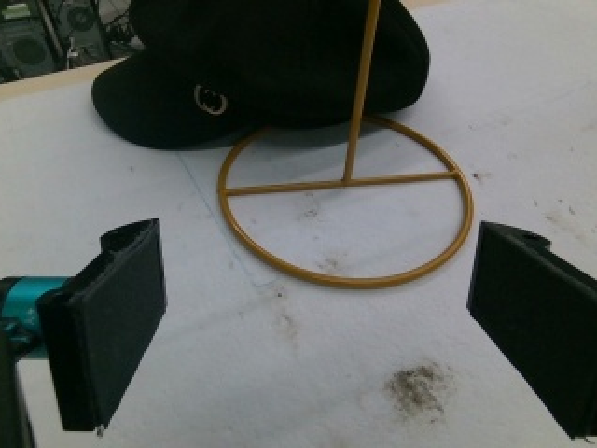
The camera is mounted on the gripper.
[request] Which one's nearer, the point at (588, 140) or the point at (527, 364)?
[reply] the point at (527, 364)
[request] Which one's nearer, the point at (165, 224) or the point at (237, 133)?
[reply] the point at (165, 224)
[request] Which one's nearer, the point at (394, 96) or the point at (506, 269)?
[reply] the point at (506, 269)
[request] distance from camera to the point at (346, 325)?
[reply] 20.3 centimeters
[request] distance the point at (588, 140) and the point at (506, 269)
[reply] 29.2 centimeters
